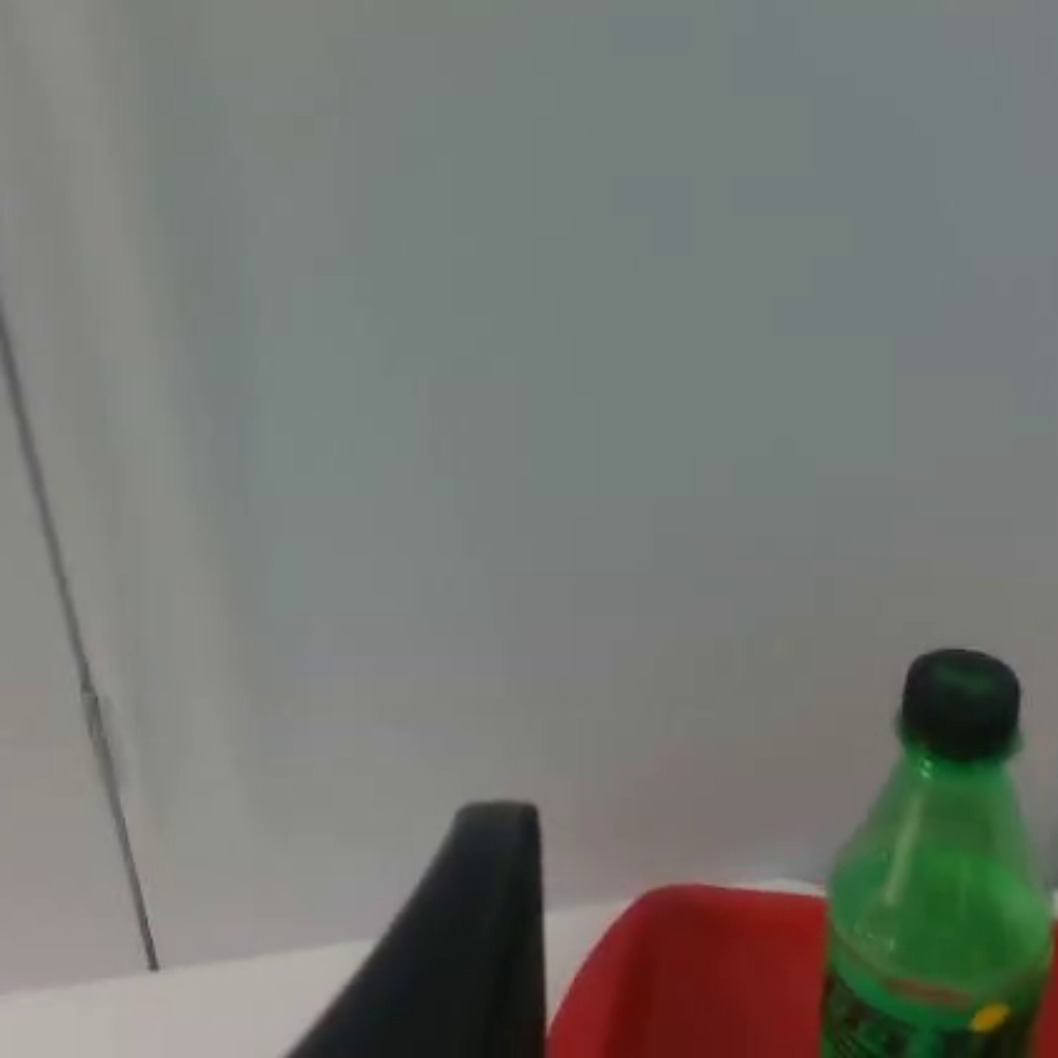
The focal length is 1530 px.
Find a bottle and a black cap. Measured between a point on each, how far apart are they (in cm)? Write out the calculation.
Bottle: at (938, 956), depth ≈ 40.9 cm
Black cap: at (961, 695), depth ≈ 39.1 cm
Gap across the image ≈ 7.1 cm
Depth gap = 40.9 - 39.1 = 1.8 cm
Total distance = √(gap across the image² + depth gap²) = √(7.1² + 1.8²) = 7.3 cm
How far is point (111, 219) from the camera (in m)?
0.468
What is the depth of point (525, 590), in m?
0.567
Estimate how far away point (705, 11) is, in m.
0.468
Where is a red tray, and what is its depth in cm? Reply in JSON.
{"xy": [705, 971], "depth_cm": 61.6}
